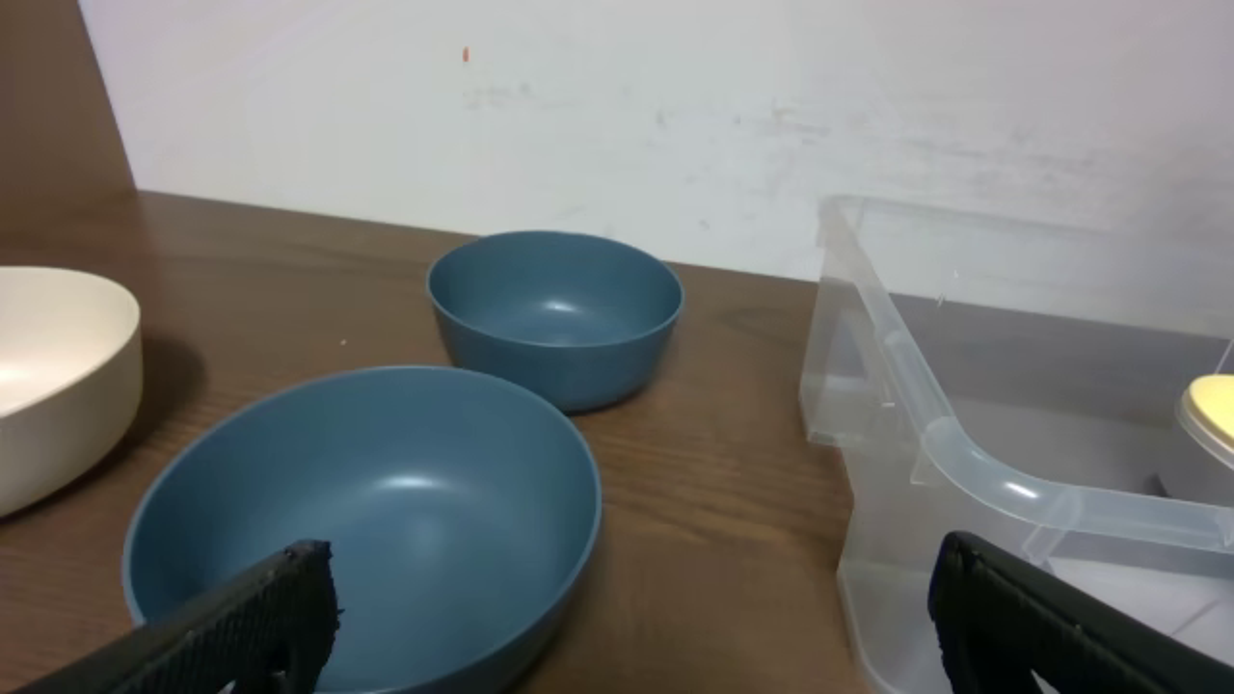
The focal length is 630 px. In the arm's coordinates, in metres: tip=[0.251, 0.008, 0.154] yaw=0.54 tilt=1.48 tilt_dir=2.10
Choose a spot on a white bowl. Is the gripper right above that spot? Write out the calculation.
White bowl: pixel (70, 340)
Where the gripper would land: below the image
Gap right in the image ≈ -0.297 m
Gap up in the image ≈ 0.239 m
Image right, in the arm's axes = (cos(yaw), sin(yaw)) = (cos(0.54), sin(0.54)) = (0.858, 0.514)
Image up, in the arm's axes = (-sin(yaw), cos(yaw)) = (-0.514, 0.858)
Move = gap right × image right + gap up × image up = -0.297 × (0.858, 0.514) + 0.239 × (-0.514, 0.858) = (-0.378, 0.052) m
New position = tip + move = (0.251, 0.008) + (-0.378, 0.052) = (-0.127, 0.060) m
Distance to move = √((-0.378)² + 0.052²) = 0.382 m
Lined up (within 0.02 m)? 0.382 ≥ 0.02, so no
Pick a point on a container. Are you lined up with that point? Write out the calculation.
Container: pixel (1017, 336)
Where the gripper would land: below the image
Gap right in the image ≈ 0.281 m
Gap up in the image ≈ 0.300 m
Image right, in the arm's axes = (cos(yaw), sin(yaw)) = (cos(0.54), sin(0.54)) = (0.858, 0.514)
Image up, in the arm's axes = (-sin(yaw), cos(yaw)) = (-0.514, 0.858)
Move = gap right × image right + gap up × image up = 0.281 × (0.858, 0.514) + 0.300 × (-0.514, 0.858) = (0.087, 0.402) m
New position = tip + move = (0.251, 0.008) + (0.087, 0.402) = (0.338, 0.410) m
Distance to move = √(0.087² + 0.402²) = 0.411 m
Lined up (within 0.02 m)? 0.411 ≥ 0.02, so no
